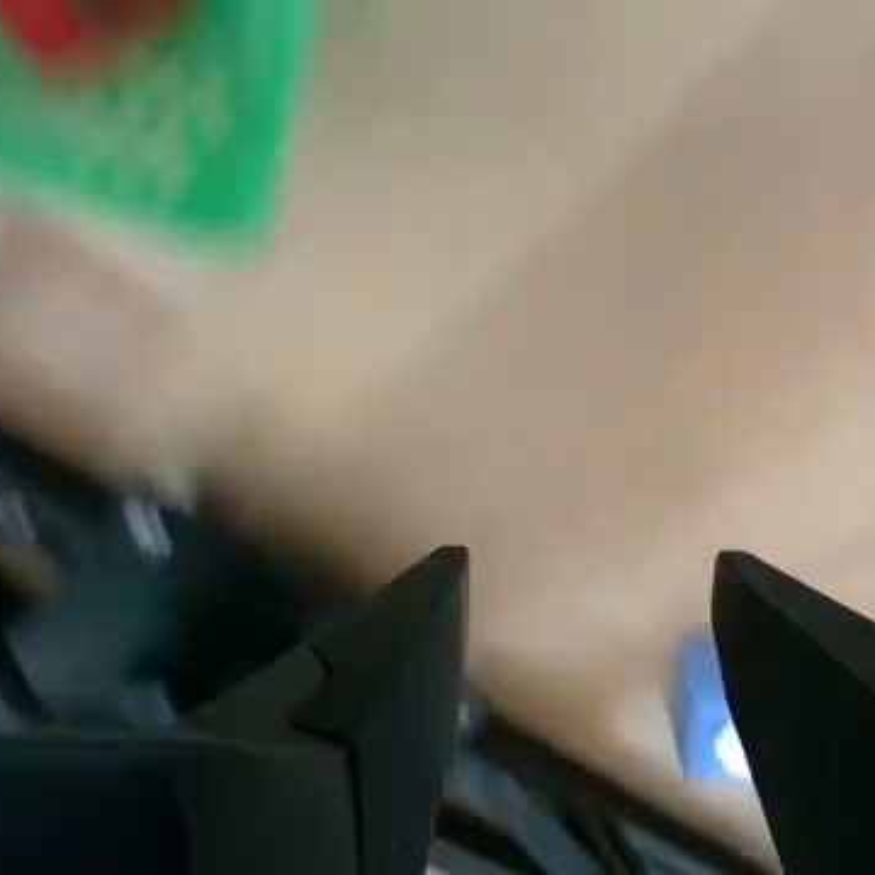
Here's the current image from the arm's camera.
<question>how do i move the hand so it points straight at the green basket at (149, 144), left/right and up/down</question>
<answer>Jog 7.1 centimeters left and 5.8 centimeters up.</answer>
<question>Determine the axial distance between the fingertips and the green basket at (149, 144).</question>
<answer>The green basket at (149, 144) is 4.2 centimeters ahead.</answer>
